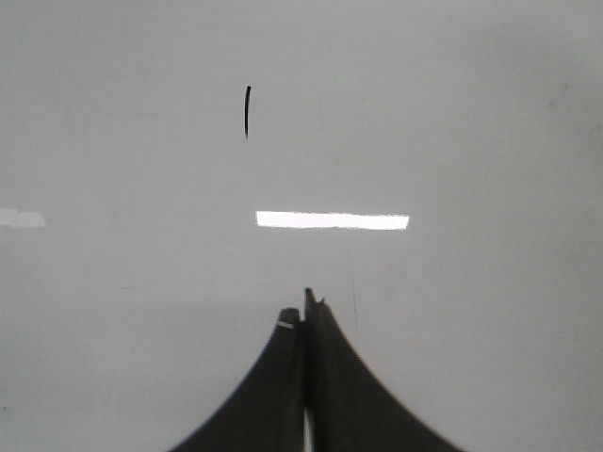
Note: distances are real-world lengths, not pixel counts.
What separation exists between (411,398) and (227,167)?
0.231 meters

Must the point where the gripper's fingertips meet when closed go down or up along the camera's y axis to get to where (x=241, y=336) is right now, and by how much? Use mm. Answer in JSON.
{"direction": "down", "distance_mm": 63}

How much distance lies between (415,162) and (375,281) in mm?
101

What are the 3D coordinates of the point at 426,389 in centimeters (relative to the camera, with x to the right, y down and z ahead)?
(9.8, 13.4, 35.9)

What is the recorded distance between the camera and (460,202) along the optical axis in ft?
1.226

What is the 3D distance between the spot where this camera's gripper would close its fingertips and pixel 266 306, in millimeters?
252

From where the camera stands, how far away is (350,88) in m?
0.383

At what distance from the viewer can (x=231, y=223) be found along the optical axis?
37.0 cm

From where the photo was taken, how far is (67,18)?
1.270ft

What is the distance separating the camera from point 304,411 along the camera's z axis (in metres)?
0.088

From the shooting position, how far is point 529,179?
0.377 meters

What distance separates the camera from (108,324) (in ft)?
1.187

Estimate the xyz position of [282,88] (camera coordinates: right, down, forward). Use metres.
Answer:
(-0.014, -0.105, 0.383)

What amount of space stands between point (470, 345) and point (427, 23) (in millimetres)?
264

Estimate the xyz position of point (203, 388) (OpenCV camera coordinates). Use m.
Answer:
(-0.073, 0.133, 0.358)

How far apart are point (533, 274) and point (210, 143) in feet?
0.911

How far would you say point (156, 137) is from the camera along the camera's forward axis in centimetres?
37.7

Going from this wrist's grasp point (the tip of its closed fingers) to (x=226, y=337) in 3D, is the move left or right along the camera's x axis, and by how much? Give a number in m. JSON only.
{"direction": "left", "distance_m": 0.059}

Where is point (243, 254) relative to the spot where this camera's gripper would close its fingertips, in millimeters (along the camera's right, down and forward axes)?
(-47, -1, 251)

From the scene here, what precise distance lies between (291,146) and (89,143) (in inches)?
6.42

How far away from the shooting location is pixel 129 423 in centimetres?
35.6

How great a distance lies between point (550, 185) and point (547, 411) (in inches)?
6.92
